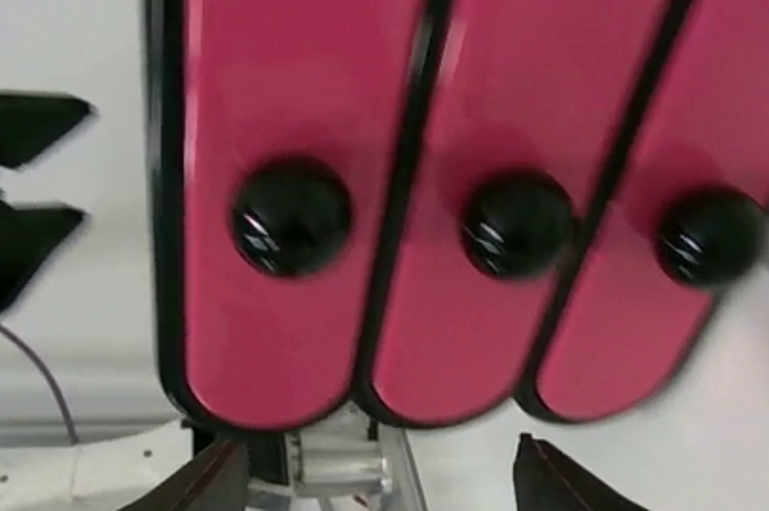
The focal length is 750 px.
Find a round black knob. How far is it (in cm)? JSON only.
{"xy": [294, 205], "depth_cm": 17.0}
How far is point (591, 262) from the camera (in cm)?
22.4
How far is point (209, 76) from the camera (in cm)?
16.4
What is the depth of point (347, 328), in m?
0.223
